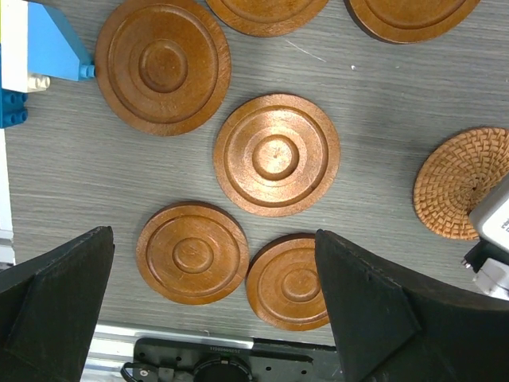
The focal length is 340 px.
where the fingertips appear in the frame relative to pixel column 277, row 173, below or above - below
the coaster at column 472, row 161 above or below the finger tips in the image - above
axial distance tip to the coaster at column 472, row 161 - 5.2 inches
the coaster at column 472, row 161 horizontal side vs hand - right
